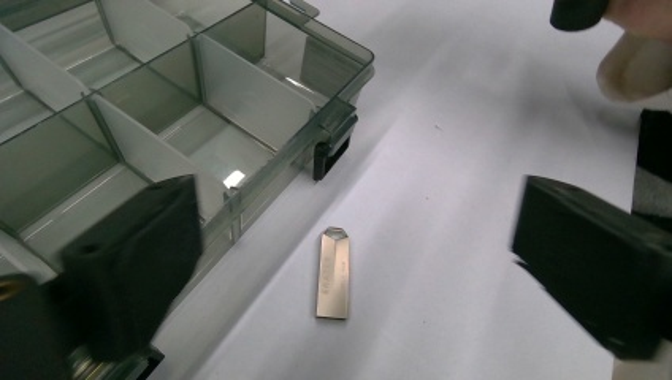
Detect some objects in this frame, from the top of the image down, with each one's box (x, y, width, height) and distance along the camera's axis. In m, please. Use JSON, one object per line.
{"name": "clear plastic compartment box", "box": [0, 0, 374, 287], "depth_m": 0.116}
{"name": "metal usb flash drive", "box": [315, 226, 35, 94], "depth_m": 0.144}

